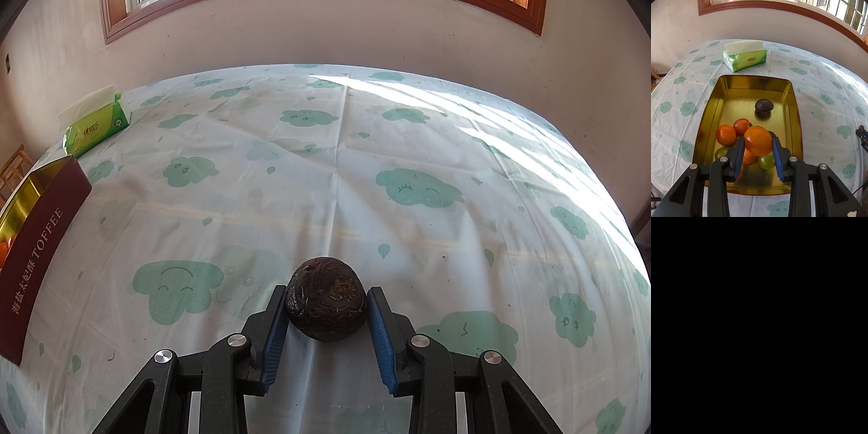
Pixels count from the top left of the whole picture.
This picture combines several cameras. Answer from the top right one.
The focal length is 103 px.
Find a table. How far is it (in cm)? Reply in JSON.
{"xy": [818, 93], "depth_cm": 28.6}
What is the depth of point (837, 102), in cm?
27.7
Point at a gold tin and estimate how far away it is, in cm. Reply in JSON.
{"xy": [794, 107], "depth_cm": 20.2}
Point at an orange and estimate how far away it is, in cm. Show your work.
Location: (758, 140)
Opposite edges: (755, 125), (761, 156)
Apparent size = √((761 − 755)² + (156 − 125)²) = 32 px
Real size ≈ 3.6 cm
Distance from the camera = focal length × real size ÷ apparent size = 103 × 3.6 ÷ 32 = 11.6 cm
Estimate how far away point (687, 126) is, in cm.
20.3
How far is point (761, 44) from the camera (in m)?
0.294
